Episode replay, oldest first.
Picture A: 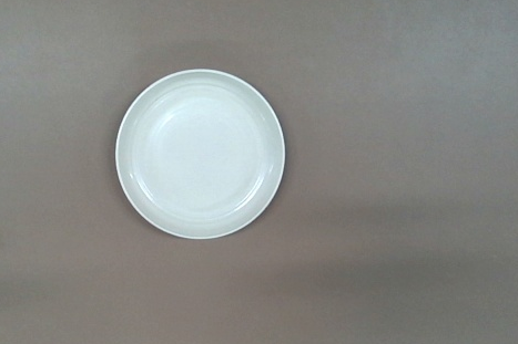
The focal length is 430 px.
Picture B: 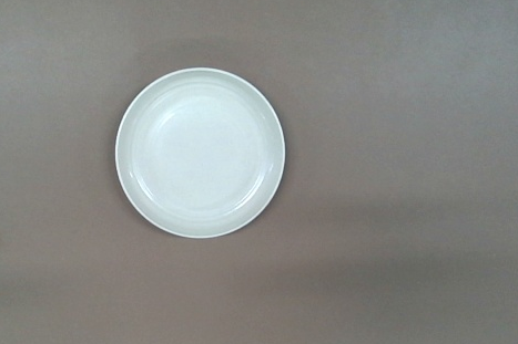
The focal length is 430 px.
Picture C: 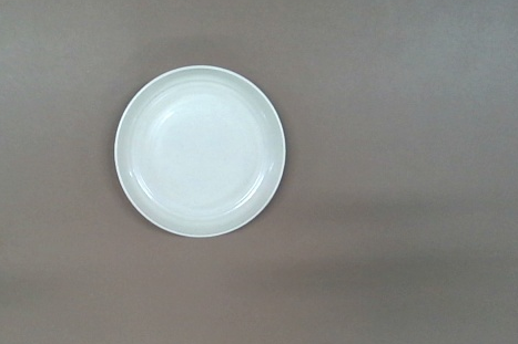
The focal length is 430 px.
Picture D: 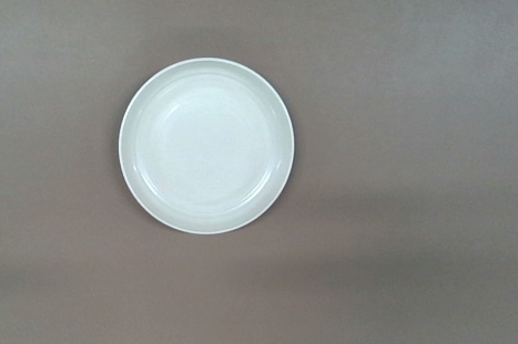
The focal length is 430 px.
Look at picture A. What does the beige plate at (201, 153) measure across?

I'd put it at 201 millimetres.

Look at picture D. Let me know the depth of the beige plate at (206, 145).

505 millimetres, roughly.

